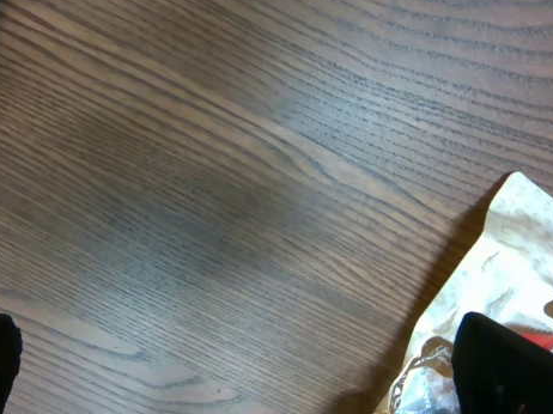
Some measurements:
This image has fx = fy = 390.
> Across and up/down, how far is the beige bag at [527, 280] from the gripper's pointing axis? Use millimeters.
It's 150 mm right and 47 mm down in the gripper's frame.
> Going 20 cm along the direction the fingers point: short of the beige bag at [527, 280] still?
No
